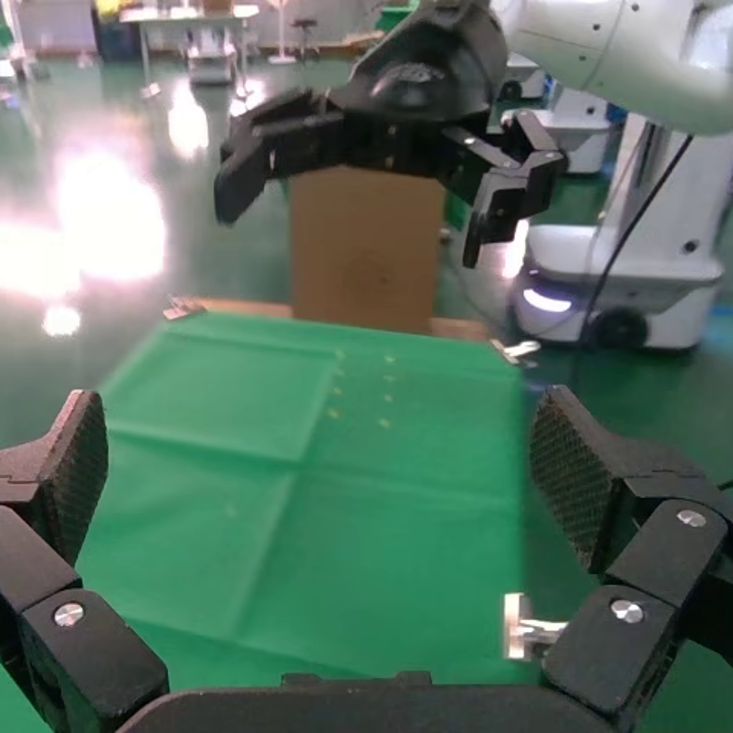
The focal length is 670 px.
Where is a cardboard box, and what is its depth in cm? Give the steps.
Location: (365, 213)
Edges: (291, 240), (440, 257)
Size in the image = √((440 − 291)² + (257 − 240)²) = 150 px
Real size ≈ 42.0 cm
Distance from the camera = focal length × real size / size in the image = 670 × 42.0 / 150 = 187.6 cm
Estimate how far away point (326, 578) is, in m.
0.705
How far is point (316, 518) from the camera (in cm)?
77.8
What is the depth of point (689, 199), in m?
2.029
